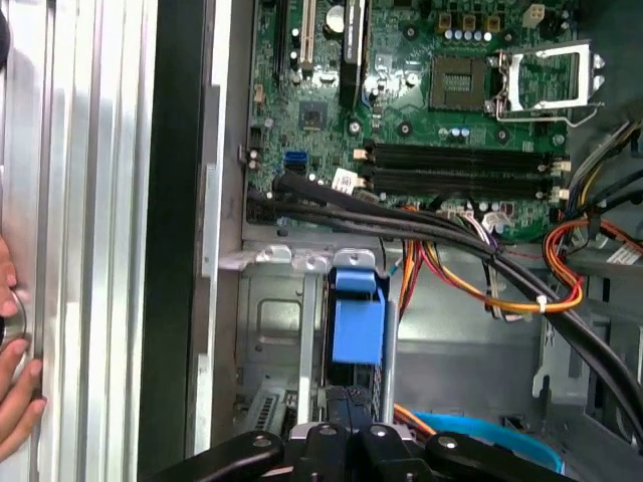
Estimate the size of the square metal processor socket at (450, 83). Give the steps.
Physical size ≈ 4.1 cm
Opposite edges: (431, 82), (484, 85)
Size in pixels = √((484 - 431)² + (85 - 82)²) = 53 px
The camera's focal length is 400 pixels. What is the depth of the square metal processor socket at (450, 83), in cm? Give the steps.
Distance from the camera = focal length × physical size / size in pixels = 400 × 4.1 / 53 = 30.9 cm
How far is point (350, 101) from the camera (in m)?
0.266
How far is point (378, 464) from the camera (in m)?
0.094
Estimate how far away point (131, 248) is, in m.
0.330
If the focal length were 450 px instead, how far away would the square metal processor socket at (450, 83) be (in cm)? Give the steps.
Distance from the camera = focal length × physical size / size in pixels = 450 × 4.1 / 53 = 34.8 cm
